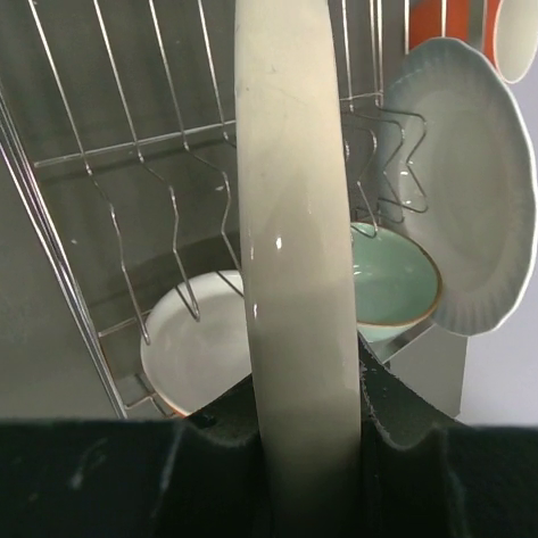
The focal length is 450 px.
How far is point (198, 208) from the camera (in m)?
0.33
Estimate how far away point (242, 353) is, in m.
0.32
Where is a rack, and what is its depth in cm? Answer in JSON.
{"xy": [363, 108], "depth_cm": 41.5}
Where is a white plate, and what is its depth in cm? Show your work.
Position in the image: (474, 170)
Endpoints: (459, 41), (459, 333)
Apparent span = 333 - 41 = 292 px
Actual span: about 19.6 cm
Depth = focal length * actual span / apparent span = 450 * 19.6 / 292 = 30.2 cm
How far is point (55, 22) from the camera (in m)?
0.24
